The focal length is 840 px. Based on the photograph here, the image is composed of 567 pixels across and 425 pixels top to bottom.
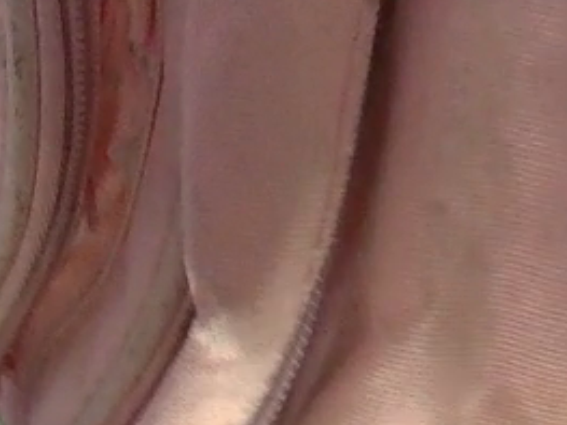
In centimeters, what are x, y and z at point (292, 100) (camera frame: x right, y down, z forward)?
(0.1, -1.5, 10.9)

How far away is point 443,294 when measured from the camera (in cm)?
11.3

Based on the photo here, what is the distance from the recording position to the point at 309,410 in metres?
0.121

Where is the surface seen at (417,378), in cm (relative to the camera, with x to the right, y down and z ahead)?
(1.8, 2.2, 11.6)

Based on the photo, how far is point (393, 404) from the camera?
117mm

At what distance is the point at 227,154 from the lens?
0.359ft

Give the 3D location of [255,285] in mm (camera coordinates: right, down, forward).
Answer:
(-4, 10, 112)

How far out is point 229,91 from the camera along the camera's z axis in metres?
0.108

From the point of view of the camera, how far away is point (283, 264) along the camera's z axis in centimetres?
11.2

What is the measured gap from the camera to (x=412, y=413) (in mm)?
117

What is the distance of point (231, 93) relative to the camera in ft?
0.356

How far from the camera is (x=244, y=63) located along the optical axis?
4.25 inches
